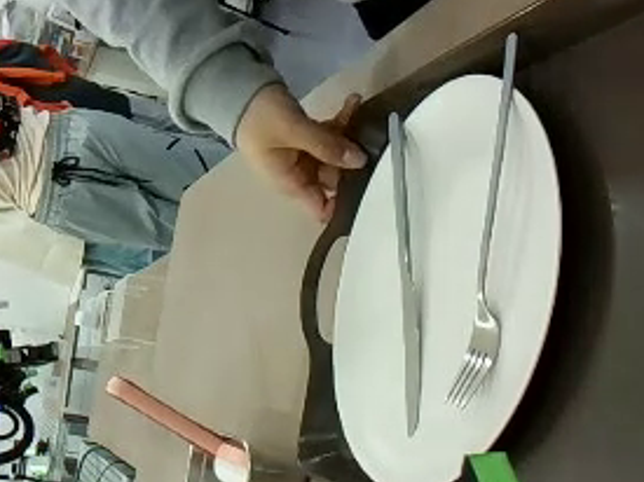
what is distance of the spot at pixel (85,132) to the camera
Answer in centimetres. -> 192.2 cm.
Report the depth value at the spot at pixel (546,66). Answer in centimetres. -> 47.2 cm.
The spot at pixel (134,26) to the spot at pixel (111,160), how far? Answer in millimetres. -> 1347 mm.
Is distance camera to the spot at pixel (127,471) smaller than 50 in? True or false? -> False.
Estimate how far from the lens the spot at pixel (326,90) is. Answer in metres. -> 0.827 m.
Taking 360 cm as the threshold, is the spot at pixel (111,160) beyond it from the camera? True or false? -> False.
